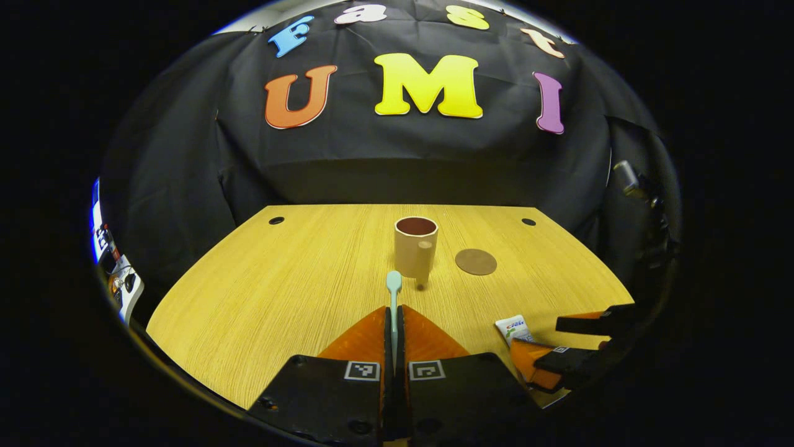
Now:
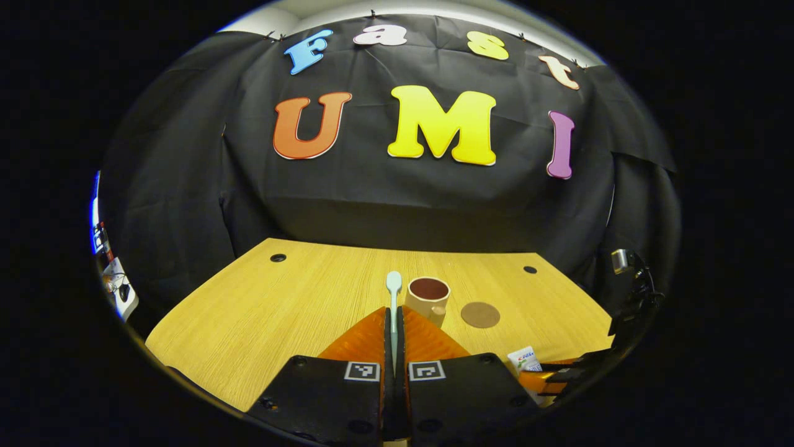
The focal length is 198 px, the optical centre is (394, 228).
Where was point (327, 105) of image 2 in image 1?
[314, 78]
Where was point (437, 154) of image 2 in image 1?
[423, 110]
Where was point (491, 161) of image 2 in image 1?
[478, 114]
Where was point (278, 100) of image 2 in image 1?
[267, 80]
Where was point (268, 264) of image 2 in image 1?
[267, 227]
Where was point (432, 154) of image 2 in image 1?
[419, 110]
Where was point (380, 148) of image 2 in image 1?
[368, 109]
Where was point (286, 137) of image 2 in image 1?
[277, 110]
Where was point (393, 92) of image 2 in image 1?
[376, 60]
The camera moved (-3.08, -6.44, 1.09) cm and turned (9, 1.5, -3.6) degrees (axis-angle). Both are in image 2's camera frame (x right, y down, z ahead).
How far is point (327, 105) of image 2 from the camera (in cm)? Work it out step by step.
Same point in image 1: (314, 78)
Lens distortion: too large to triangulate
Estimated depth ≈ 51.3 cm
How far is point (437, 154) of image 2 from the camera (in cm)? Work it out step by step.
Same point in image 1: (423, 110)
Lens distortion: too large to triangulate
Estimated depth ≈ 54.2 cm
